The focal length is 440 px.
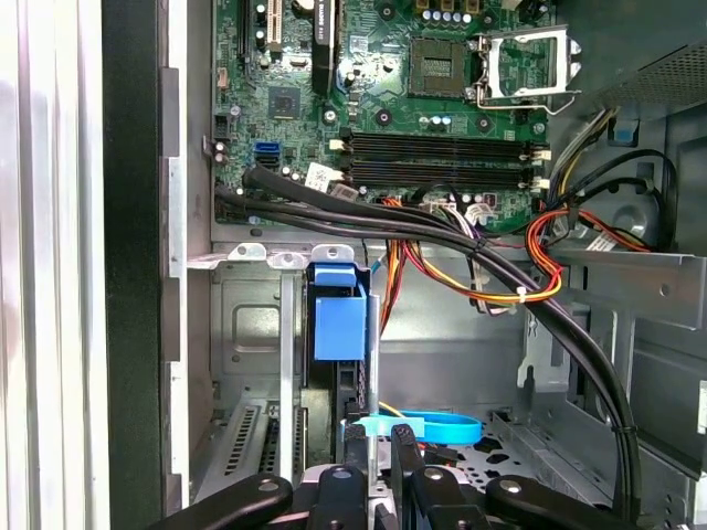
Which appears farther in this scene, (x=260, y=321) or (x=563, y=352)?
(x=260, y=321)

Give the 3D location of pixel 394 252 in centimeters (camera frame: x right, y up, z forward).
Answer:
(2.5, 1.1, 26.7)

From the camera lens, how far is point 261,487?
0.103 meters

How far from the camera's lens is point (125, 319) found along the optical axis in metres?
0.155

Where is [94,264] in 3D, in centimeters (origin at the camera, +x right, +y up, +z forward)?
(-18.9, 0.4, 31.7)

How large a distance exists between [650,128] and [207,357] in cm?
38.8

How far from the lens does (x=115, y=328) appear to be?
155 mm

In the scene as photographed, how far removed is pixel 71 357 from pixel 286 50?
273mm

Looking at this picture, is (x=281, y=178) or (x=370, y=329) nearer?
(x=370, y=329)

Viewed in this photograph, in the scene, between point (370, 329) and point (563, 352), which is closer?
point (370, 329)

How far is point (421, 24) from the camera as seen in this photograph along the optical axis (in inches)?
12.41

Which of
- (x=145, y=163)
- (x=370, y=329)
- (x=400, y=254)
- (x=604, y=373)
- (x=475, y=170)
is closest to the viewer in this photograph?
(x=145, y=163)

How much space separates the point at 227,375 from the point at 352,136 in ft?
0.658

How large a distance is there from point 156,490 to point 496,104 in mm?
317

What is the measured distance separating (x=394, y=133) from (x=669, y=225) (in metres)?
0.230

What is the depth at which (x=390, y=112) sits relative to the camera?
315 millimetres

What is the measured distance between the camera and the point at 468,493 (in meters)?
0.109

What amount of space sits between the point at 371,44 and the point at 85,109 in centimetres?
21.0

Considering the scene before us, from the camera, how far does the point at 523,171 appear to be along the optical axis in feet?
1.057

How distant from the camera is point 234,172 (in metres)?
0.307

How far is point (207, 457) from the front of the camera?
9.79 inches

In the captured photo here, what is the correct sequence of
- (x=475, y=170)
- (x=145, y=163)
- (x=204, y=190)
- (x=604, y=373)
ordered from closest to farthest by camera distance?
(x=145, y=163) → (x=604, y=373) → (x=204, y=190) → (x=475, y=170)

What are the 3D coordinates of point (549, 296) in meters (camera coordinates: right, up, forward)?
(0.113, -0.015, 0.250)
